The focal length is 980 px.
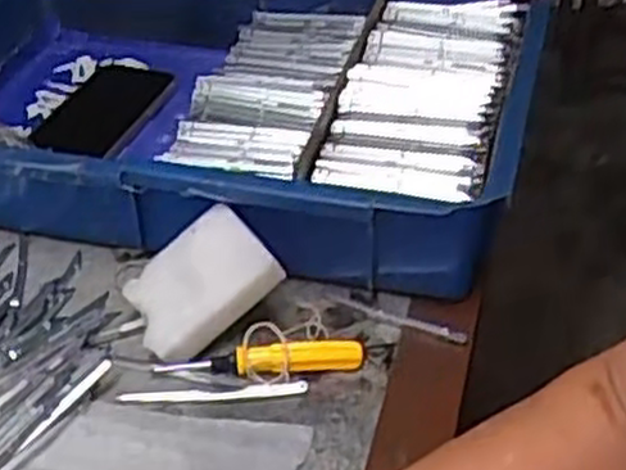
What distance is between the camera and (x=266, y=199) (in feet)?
1.799

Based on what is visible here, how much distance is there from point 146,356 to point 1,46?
35.3 centimetres

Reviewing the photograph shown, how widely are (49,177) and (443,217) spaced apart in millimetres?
233

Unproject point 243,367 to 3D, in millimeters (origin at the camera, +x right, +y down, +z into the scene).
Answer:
(-39, 73, 532)

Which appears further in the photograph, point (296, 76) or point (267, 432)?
point (296, 76)

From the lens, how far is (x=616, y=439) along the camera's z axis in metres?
0.381

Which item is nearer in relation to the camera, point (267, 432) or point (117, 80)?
point (267, 432)

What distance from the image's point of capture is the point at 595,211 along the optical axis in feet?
5.250

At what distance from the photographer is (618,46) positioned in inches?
64.96

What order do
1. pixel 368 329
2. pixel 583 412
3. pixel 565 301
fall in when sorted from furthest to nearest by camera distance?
pixel 565 301 → pixel 368 329 → pixel 583 412

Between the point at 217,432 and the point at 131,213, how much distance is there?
0.156 m

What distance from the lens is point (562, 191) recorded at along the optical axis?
158.2cm

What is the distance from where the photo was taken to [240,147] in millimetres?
619

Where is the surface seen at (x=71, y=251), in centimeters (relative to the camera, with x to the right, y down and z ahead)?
(-15.8, 1.0, 62.2)

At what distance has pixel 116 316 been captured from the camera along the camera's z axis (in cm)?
56.9

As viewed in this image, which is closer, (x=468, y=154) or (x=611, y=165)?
(x=468, y=154)

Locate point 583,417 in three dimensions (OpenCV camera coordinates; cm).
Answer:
(10.2, 7.0, 39.0)

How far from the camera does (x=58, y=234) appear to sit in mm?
626

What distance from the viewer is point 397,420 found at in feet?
1.705

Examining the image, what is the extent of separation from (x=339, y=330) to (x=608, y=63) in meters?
1.197

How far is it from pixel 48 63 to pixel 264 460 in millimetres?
452

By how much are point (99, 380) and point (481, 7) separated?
0.376 m

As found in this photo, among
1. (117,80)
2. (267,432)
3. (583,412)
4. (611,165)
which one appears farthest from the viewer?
(611,165)
